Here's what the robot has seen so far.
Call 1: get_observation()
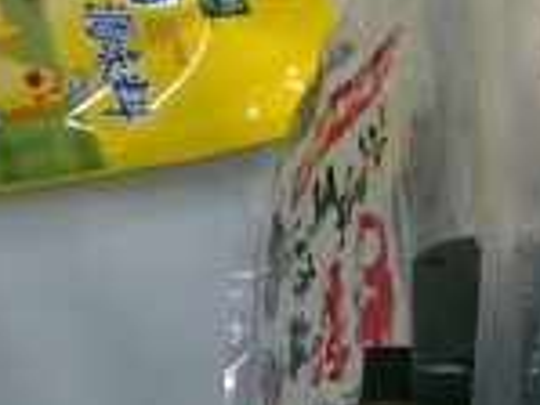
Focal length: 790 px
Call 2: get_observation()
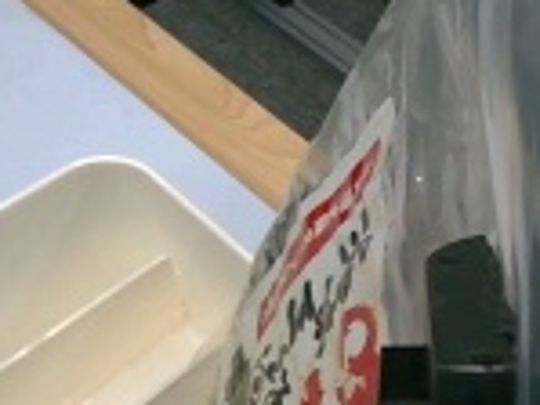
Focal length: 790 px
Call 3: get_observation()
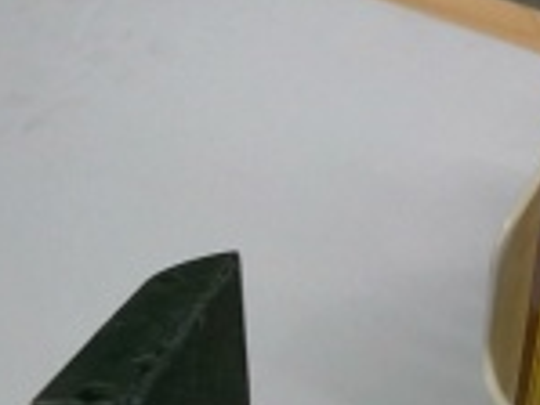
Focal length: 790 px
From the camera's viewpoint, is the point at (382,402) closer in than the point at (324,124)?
yep
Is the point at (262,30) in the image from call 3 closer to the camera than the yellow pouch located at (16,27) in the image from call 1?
nope
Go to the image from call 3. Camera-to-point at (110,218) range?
0.328 m
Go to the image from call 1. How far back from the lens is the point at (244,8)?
0.338 m
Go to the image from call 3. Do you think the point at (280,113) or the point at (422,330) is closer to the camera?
the point at (422,330)
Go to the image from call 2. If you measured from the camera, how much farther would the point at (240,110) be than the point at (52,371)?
0.180 m
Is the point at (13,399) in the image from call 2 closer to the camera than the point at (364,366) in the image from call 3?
nope
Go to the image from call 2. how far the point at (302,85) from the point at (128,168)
1.073 m
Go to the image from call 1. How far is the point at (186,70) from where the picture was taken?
0.324 m
